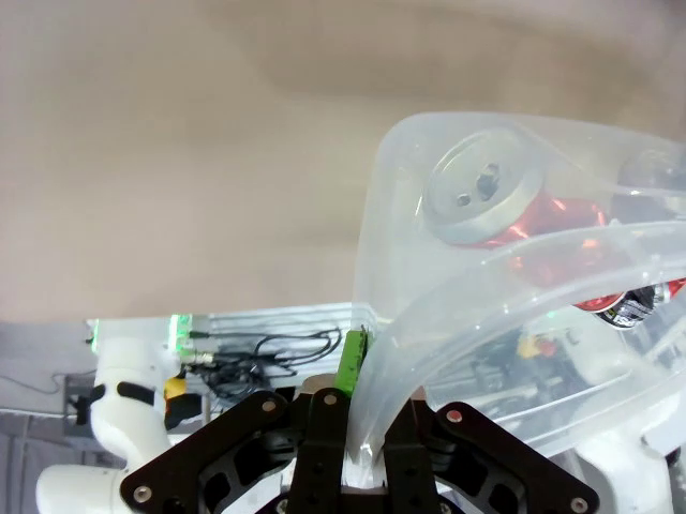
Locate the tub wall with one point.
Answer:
[397, 235]

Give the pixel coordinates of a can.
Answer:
[482, 198]

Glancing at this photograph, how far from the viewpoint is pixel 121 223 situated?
12.52 inches

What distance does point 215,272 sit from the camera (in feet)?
1.268

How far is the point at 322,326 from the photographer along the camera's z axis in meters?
0.736

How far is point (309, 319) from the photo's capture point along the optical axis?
71.5 centimetres

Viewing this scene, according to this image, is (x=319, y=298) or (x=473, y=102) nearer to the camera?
(x=473, y=102)

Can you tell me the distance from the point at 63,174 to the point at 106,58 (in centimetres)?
11.3

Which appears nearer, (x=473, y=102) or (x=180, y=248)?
(x=473, y=102)

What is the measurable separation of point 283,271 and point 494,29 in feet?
0.997

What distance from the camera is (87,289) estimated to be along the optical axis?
368mm

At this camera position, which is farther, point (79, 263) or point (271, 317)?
point (271, 317)

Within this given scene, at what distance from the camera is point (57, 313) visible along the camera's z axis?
386mm

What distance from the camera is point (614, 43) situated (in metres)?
0.254

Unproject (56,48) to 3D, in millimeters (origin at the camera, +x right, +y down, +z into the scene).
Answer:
(-205, -153, 191)

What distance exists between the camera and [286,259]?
39.1 cm

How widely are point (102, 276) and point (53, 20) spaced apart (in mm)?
265

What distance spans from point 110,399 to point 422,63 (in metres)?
0.531

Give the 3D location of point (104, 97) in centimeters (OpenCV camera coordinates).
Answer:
(-17.7, -12.2, 23.2)
